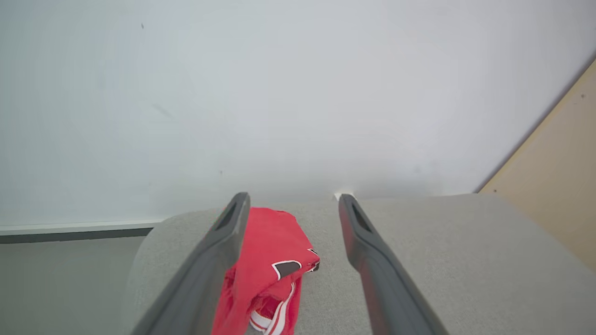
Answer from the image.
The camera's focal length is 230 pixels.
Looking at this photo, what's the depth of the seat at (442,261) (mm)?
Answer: 407 mm.
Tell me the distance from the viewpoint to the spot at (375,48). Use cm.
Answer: 47.6 cm.
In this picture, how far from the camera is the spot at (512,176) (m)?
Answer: 0.799 m.
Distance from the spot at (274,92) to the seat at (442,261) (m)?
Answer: 0.476 m.
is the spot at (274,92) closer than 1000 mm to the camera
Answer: Yes.
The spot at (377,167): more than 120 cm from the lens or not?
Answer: No.
